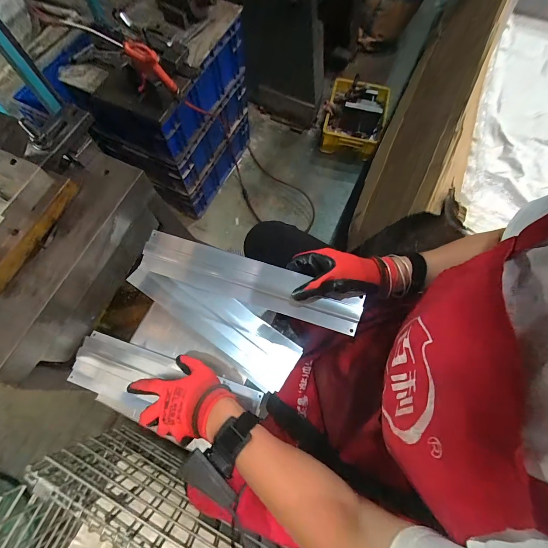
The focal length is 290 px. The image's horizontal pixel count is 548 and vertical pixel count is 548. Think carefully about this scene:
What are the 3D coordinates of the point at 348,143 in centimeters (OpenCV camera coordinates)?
(31.2, -55.0, 121.9)

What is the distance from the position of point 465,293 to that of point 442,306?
1.00 inches

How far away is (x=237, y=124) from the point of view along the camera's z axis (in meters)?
1.137

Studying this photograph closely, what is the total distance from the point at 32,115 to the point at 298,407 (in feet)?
3.963

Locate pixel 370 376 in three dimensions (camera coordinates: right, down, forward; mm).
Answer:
(144, 152, 431)

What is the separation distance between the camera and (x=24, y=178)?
1.298 feet

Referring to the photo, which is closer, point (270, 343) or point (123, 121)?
point (270, 343)

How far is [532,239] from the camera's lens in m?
0.241

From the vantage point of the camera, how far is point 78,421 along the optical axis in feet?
3.186

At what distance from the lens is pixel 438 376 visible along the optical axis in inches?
10.21

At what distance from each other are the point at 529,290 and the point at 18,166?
23.65 inches

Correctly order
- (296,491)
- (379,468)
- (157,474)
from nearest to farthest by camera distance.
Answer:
1. (296,491)
2. (379,468)
3. (157,474)

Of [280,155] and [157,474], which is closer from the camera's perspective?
[157,474]

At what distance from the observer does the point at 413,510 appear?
1.124 feet

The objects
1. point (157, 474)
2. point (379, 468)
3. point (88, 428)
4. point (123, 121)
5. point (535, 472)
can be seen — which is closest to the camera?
point (535, 472)

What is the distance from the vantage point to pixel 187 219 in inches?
46.71

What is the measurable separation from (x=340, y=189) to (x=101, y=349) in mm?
1121

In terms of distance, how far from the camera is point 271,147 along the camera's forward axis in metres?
1.326

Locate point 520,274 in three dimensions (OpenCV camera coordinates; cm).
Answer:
(20.8, 0.0, 24.3)

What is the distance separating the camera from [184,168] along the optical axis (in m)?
0.942

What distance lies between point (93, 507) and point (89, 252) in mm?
467

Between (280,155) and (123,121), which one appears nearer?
(123,121)

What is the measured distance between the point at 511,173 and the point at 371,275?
42.7 cm
